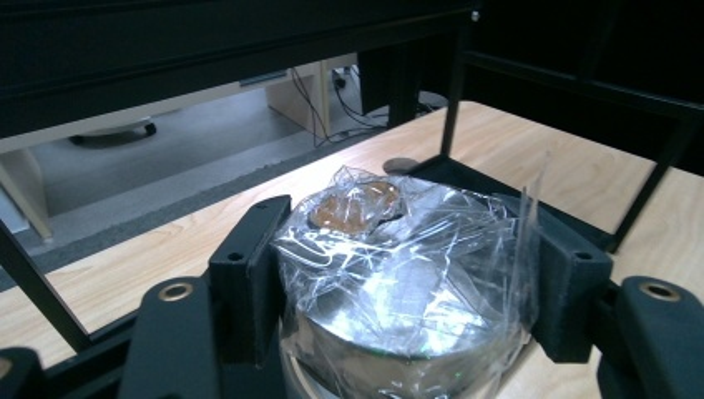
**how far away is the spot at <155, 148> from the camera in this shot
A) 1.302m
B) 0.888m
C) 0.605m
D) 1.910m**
D)

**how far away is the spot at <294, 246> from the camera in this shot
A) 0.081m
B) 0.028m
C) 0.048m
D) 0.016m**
A)

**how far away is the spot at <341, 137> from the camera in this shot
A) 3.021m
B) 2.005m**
B)

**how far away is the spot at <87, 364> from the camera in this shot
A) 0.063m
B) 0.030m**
A)

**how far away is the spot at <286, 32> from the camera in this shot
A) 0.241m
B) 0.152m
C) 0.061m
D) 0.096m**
A)

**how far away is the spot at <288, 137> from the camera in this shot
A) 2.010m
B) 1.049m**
A)

